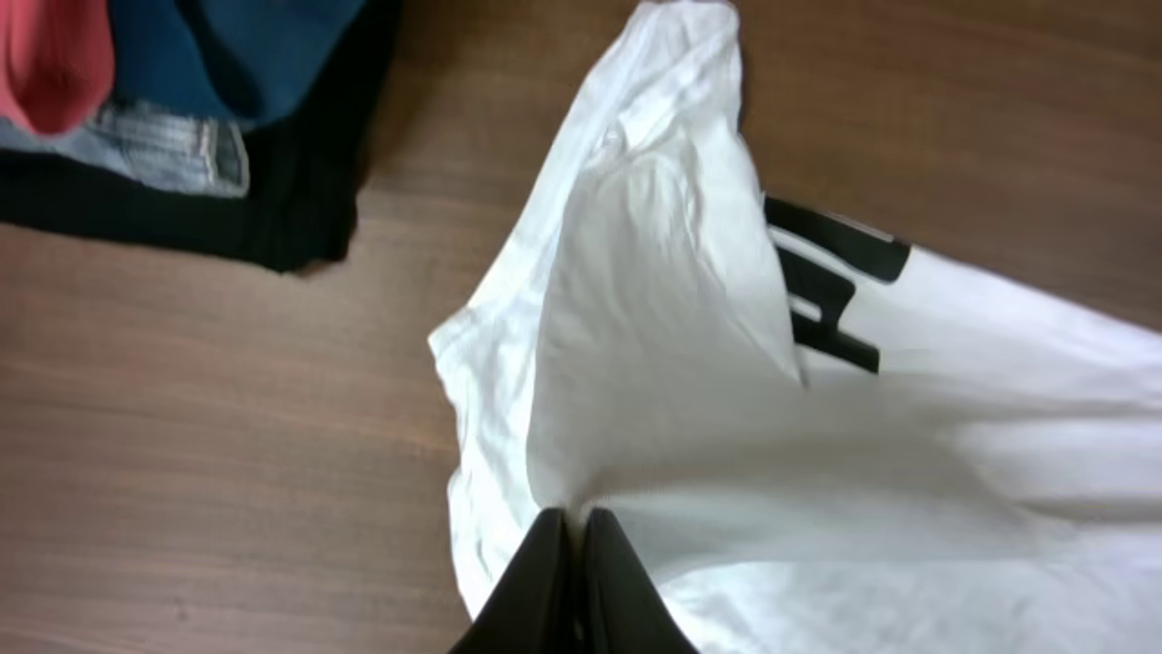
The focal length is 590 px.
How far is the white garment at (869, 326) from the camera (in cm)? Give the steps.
Actual size ≈ 37.1 cm
Opposite edges: (442, 326), (1128, 326)
Apparent size = 1128 - 442 = 686 px
Distance = focal length · actual size / apparent size = 590 · 37.1 / 686 = 31.9 cm
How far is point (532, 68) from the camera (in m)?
0.304
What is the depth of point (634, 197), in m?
0.293
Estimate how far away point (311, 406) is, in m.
0.304
